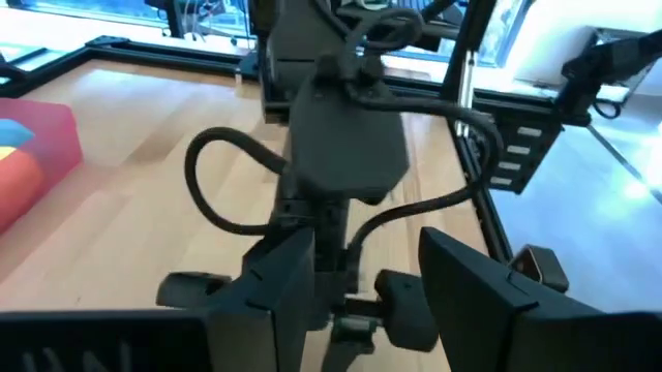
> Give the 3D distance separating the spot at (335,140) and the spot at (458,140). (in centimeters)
Just about 51.1cm.
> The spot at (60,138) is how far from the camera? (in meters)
The spot at (60,138) sits about 0.416m away.
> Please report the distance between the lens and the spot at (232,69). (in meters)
0.683m, roughly.
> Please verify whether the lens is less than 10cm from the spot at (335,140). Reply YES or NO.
NO
